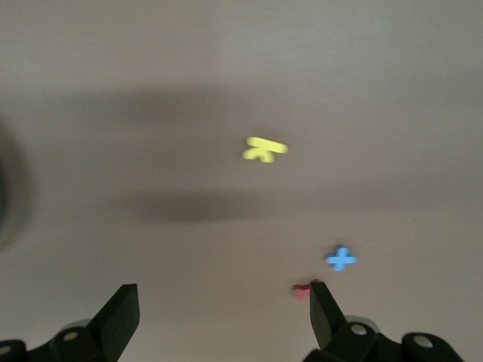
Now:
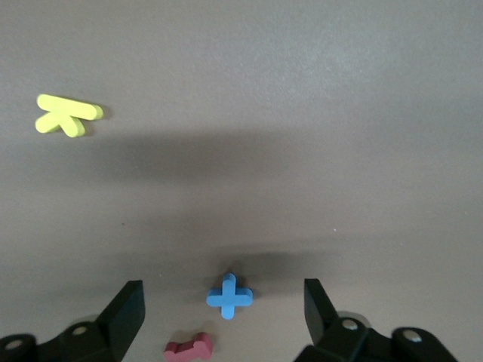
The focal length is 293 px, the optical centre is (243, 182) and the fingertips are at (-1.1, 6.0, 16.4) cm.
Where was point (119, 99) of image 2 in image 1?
[297, 139]
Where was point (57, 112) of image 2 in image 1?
[258, 147]
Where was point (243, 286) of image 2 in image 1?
[350, 251]
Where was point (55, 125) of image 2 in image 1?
[255, 155]
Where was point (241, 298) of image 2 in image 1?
[348, 258]
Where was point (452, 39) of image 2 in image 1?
out of view
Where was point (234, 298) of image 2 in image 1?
[344, 258]
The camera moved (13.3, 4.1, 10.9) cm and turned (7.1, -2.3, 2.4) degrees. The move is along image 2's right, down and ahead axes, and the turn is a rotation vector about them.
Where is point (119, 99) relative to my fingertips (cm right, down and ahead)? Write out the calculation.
In image 1: (297, 139)
Lens distortion: small
Without the rotation = (297, 139) rotated by (-7.1, 2.3, -2.4) degrees = (308, 173)
Parallax in x = 308 - 119 = 189 px
Pixels from centre = 308 - 243 = 65 px
Depth = (focal length * move right - pixels from centre * move ahead) / parallax = (293 * 13.3 - 65 * 10.9) / 189 = (3896.9 - 708.5) / 189 = 3188.4 / 189 = 16.9 cm
Right of the camera = (x - centre x) * depth / focal length = (119 - 243) * 16.9 / 293 = -7.2 cm
Down from the camera = (y - centre y) * depth / focal length = (99 - 182) * 16.9 / 293 = -4.8 cm
From the fingertips = (right, down, depth) - fingertips = (-7.2, -4.8, 16.9) - (-1.1, 6.0, 16.4) = (-6.1, -10.8, 0.5) cm
Would the fingertips close on that exact spot? no
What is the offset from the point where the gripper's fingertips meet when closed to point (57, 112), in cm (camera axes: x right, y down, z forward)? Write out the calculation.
In image 1: (258, 147)
Lens distortion: small
Without the rotation = (258, 147) rotated by (-7.1, 2.3, -2.4) degrees = (269, 183)
Parallax in x = 269 - 57 = 212 px
Pixels from centre = 269 - 243 = 26 px
Depth = (focal length * move right - pixels from centre * move ahead) / parallax = (293 * 13.3 - 26 * 10.9) / 212 = (3896.9 - 283.4) / 212 = 3613.5 / 212 = 17.0 cm
Right of the camera = (x - centre x) * depth / focal length = (57 - 243) * 17.0 / 293 = -10.8 cm
Down from the camera = (y - centre y) * depth / focal length = (112 - 182) * 17.0 / 293 = -4.1 cm
From the fingertips = (right, down, depth) - fingertips = (-10.8, -4.1, 17.0) - (-1.1, 6.0, 16.4) = (-9.7, -10.1, 0.6) cm
Would the fingertips close on that exact spot? no
